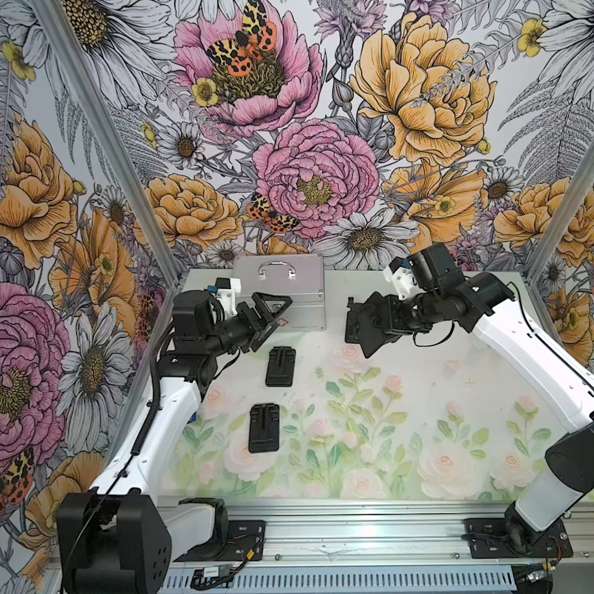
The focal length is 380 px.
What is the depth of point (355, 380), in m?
0.99
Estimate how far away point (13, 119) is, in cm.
65.4
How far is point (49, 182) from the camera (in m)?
0.73
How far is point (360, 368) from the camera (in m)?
1.02
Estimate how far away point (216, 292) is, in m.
0.73
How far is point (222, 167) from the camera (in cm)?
99.0
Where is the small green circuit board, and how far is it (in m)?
(218, 576), 0.717 m
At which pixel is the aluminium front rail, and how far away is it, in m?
(293, 529), 1.130 m
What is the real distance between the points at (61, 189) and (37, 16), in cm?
31.3
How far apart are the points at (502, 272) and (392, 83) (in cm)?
72.9
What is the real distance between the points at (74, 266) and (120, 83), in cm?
42.0
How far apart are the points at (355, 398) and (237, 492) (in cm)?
34.4
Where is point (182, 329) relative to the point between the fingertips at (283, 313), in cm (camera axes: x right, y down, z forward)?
-13.6, 2.3, -17.5
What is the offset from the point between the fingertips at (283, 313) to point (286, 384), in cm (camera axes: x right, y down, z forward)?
-2.2, 18.9, 20.8
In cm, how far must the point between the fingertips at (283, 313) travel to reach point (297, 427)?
30.7
